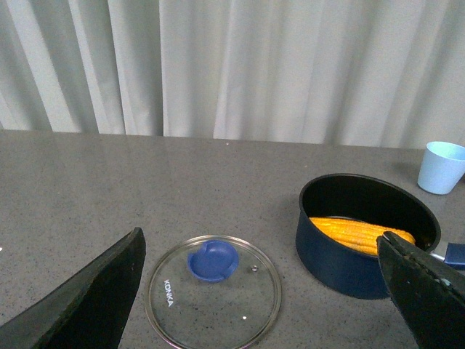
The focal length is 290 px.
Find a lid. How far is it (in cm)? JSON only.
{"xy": [213, 291], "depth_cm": 35.5}
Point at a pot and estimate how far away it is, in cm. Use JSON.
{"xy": [341, 262], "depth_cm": 32.7}
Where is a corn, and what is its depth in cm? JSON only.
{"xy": [357, 233], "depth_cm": 37.4}
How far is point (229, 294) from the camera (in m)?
0.35
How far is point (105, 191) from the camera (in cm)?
53.8
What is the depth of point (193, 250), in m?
0.41
